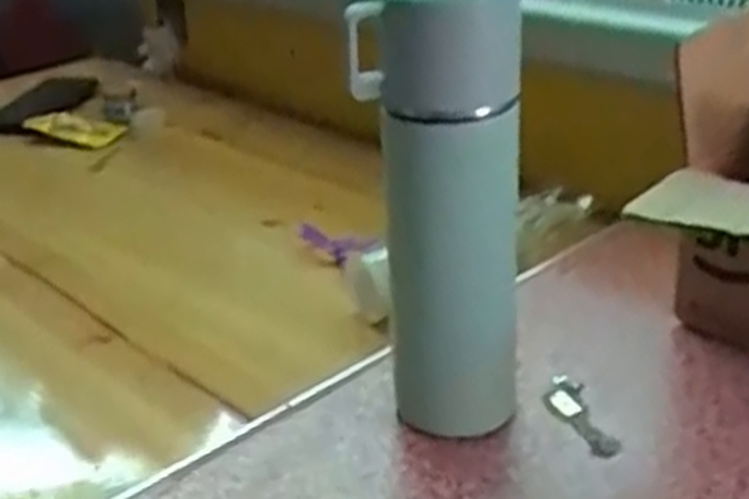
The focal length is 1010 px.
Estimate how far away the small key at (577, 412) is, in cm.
55.0
